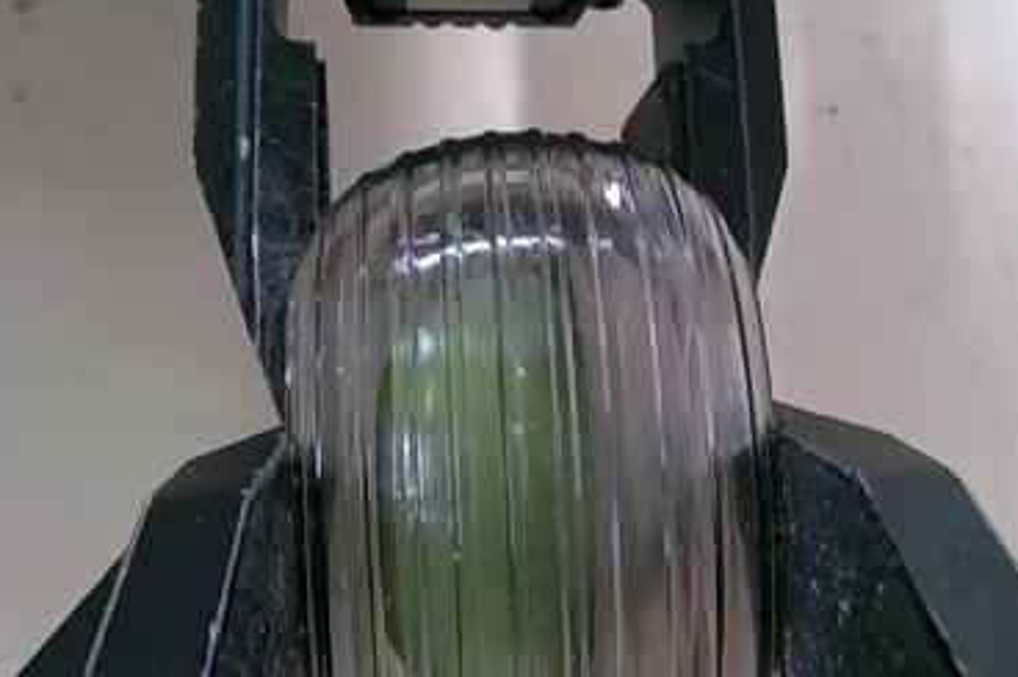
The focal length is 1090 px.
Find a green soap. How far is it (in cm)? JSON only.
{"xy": [474, 501], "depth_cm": 8.6}
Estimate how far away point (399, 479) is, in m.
0.089
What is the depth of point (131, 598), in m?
0.070
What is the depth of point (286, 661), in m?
0.087
